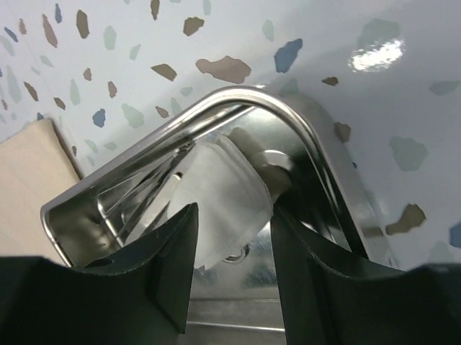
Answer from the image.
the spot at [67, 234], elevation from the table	34 mm
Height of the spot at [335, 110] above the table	0 mm
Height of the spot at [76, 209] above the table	22 mm
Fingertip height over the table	17 mm
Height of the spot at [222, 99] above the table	42 mm
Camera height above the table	124 mm
